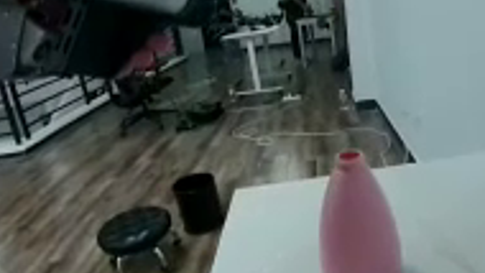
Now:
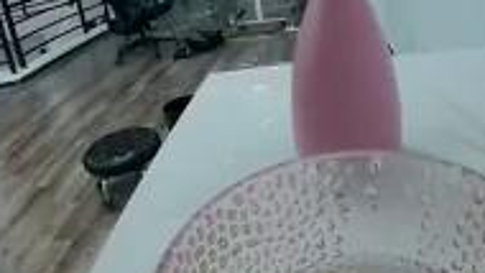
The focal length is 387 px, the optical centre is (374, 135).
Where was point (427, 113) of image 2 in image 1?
[420, 239]
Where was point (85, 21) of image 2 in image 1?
[87, 92]
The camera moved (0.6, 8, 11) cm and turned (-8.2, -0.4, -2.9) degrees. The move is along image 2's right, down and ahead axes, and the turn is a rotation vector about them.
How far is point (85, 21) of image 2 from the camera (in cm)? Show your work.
Same point in image 1: (87, 92)
Lens distortion: too large to triangulate
Depth ≈ 396.4 cm
